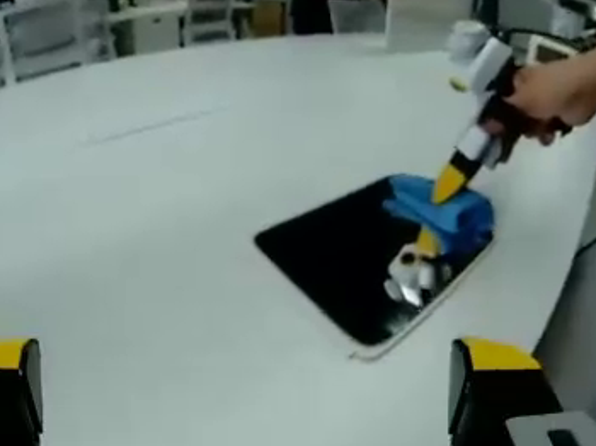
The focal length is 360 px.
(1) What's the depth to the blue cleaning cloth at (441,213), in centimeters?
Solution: 37.2 cm
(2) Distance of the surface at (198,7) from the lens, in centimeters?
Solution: 268.8 cm
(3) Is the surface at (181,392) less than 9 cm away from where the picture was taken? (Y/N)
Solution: N
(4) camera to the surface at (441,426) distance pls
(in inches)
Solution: 8.3 in
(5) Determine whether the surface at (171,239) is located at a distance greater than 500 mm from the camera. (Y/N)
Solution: N
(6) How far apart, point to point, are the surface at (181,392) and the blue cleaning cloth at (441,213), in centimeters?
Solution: 30.4 cm
